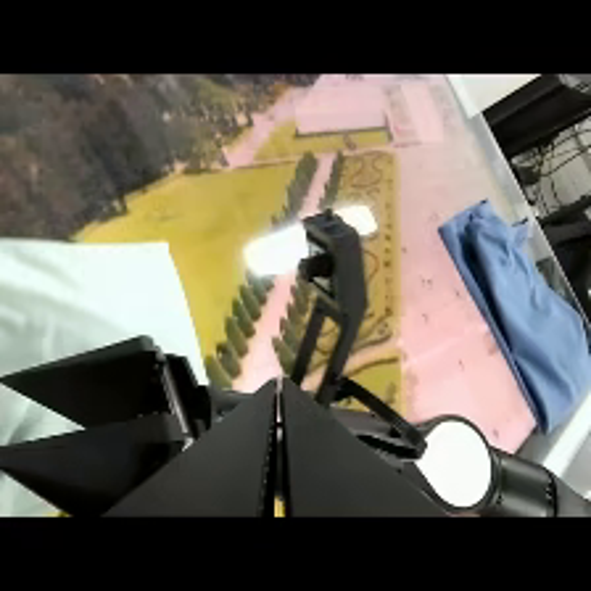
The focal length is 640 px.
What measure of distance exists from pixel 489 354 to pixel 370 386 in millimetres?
282

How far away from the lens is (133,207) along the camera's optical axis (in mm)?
598

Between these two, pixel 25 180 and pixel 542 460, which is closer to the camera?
pixel 25 180

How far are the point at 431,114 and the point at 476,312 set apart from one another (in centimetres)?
35.5

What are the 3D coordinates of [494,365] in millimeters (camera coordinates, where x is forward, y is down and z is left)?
(927, 87, -321)

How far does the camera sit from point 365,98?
939 mm

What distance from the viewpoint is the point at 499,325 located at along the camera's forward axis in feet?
3.111

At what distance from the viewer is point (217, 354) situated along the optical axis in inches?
23.85

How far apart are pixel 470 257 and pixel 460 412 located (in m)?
0.258

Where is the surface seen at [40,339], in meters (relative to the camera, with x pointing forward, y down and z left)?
(0.496, 0.026, 0.184)

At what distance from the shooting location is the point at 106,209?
0.577 m

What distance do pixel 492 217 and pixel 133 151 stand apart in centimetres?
62.4

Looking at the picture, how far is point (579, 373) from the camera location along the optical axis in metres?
0.992

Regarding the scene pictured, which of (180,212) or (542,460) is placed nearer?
(180,212)

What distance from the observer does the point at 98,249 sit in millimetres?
558

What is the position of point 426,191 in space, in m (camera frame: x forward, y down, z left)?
(0.969, -0.176, -0.230)

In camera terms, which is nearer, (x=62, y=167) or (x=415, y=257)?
(x=62, y=167)

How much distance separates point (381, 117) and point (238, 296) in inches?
17.91

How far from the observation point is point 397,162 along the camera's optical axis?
94.1 centimetres

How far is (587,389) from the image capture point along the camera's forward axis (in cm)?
102.4

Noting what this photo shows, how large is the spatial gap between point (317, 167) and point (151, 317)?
1.133 feet
